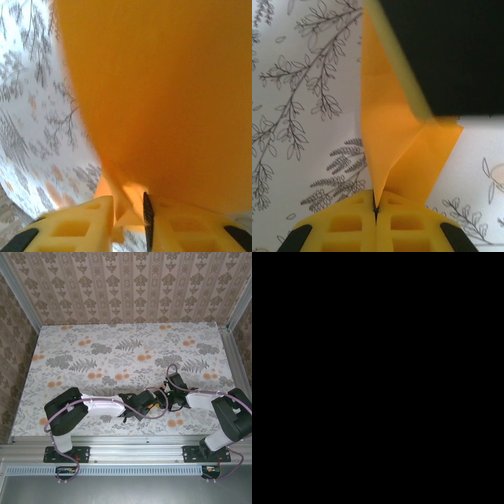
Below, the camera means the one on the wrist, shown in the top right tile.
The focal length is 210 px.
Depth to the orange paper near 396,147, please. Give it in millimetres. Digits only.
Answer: 93
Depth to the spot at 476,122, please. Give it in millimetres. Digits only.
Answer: 91
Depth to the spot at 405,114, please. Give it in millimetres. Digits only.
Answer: 93
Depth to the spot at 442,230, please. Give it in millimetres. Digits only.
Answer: 60
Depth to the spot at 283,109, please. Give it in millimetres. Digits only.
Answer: 103
